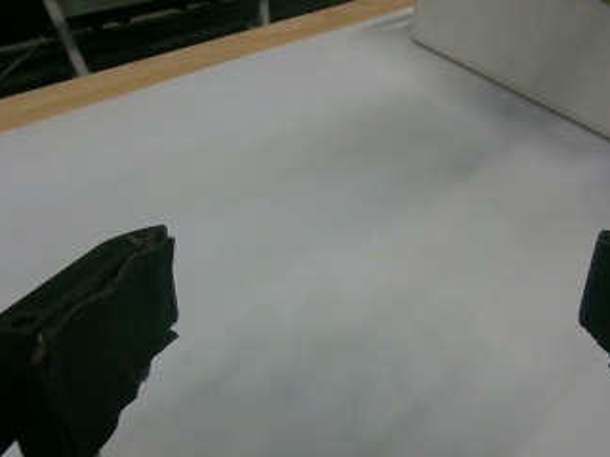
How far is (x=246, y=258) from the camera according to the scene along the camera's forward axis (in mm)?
251

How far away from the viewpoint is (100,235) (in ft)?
0.875

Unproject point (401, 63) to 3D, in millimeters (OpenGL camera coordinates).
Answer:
(96, 165, -406)

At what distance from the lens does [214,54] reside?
1.554 ft

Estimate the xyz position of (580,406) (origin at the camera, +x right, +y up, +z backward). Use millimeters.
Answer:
(131, -85, -185)

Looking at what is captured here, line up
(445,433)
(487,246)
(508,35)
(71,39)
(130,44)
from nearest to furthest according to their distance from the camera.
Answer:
(445,433) < (487,246) < (508,35) < (71,39) < (130,44)

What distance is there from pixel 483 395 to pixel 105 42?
2107 mm

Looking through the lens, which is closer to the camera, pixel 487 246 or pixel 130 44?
pixel 487 246

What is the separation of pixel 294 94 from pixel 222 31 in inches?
70.78

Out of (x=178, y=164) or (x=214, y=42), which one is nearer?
(x=178, y=164)

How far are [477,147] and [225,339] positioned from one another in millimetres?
234

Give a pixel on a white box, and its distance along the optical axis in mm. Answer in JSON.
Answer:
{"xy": [584, 67], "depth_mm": 300}

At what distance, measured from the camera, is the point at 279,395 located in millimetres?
196

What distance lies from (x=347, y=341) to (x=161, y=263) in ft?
0.484

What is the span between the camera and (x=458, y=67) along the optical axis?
0.397 m

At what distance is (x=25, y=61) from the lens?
174.4cm

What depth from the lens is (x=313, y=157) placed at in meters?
0.312

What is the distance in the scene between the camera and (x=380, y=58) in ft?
1.363
